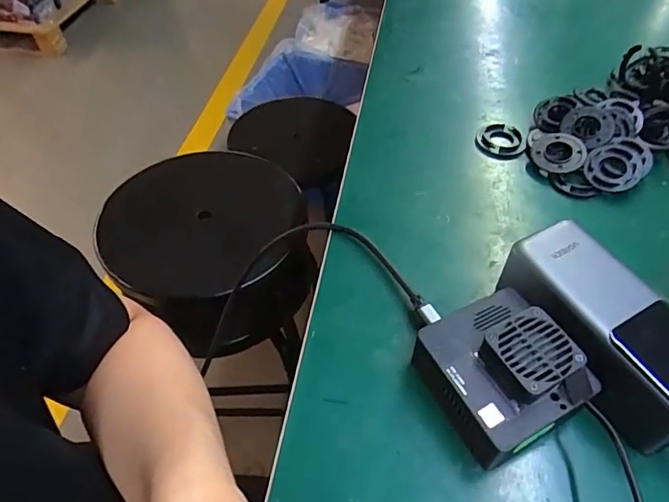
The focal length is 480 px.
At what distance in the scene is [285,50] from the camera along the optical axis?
5.416 feet

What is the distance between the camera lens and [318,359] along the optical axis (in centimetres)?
29.3

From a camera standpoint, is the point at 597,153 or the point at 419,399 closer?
the point at 419,399

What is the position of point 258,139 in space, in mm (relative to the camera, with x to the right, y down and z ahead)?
(-187, -278, 1203)

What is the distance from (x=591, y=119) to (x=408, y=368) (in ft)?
0.94

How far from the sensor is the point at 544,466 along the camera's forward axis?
0.816 feet

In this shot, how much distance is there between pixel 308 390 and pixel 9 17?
2.36 meters

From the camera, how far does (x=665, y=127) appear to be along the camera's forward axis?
1.324 feet

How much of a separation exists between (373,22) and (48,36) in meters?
1.32

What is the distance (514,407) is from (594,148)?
0.872 feet

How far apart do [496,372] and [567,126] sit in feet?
0.88

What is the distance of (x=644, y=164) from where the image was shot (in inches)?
14.76

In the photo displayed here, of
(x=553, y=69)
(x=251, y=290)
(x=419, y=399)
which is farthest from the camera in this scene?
(x=553, y=69)

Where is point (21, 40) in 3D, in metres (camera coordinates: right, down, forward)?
(-1.293, -0.874, 2.078)

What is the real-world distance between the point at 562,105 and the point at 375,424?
1.145 ft

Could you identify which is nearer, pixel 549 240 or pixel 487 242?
pixel 549 240

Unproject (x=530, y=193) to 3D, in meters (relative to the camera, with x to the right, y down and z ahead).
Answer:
(0.162, -0.047, 0.382)

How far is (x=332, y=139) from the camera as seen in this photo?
3.552ft

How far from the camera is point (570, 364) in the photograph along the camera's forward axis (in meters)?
0.24

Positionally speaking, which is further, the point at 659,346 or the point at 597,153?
the point at 597,153

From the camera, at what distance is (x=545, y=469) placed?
248 millimetres

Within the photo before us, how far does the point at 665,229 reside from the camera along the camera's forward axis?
1.178ft

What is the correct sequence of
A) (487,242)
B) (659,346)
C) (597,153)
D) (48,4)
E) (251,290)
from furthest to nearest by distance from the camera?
(48,4)
(251,290)
(597,153)
(487,242)
(659,346)
